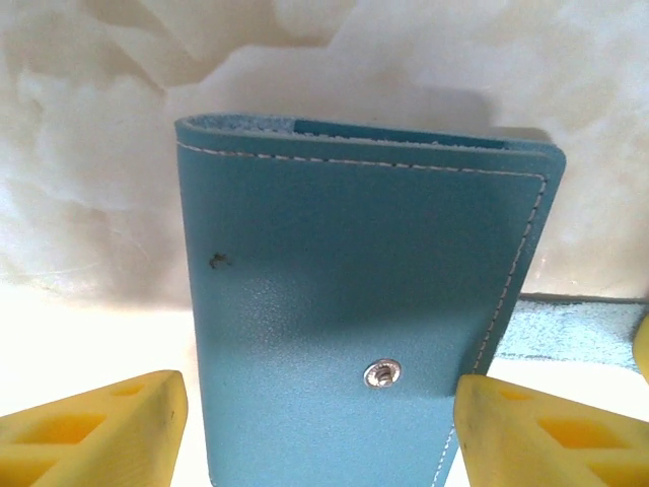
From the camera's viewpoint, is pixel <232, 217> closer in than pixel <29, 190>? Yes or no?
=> Yes
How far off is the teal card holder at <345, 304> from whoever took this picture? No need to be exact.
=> Roughly 8 cm
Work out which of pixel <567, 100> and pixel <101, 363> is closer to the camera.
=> Pixel <567, 100>
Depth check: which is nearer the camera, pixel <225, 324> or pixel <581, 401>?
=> Pixel <225, 324>
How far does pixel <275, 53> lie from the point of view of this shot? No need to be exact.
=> Roughly 8 cm
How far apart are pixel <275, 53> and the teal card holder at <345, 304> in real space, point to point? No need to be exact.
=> Roughly 5 cm
